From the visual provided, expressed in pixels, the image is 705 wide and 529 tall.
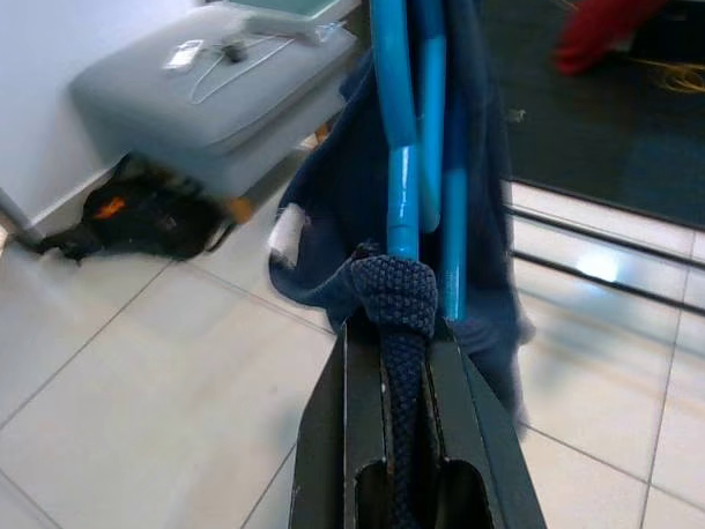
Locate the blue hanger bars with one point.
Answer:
(403, 157)

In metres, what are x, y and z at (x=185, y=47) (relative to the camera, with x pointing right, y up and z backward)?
(-0.375, 0.487, -1.026)

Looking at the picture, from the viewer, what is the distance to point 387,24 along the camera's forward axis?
109 millimetres

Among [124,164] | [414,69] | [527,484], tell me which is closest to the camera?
[527,484]

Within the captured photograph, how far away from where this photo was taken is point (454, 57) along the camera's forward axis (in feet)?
0.464

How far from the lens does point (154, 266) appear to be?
1.065m

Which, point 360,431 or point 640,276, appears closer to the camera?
point 360,431

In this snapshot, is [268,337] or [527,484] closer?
[527,484]

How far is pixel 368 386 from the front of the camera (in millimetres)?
74

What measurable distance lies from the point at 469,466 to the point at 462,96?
118mm

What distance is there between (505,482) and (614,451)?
805 millimetres

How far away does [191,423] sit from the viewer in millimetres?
837

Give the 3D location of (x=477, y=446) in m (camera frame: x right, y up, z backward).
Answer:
(0.018, -0.026, -0.068)

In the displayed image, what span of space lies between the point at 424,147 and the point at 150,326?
0.965m

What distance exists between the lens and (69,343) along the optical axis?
96.5 cm

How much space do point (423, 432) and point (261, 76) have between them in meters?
1.001

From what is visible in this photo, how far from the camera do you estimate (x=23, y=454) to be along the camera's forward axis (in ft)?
2.785

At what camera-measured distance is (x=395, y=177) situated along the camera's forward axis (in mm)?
112
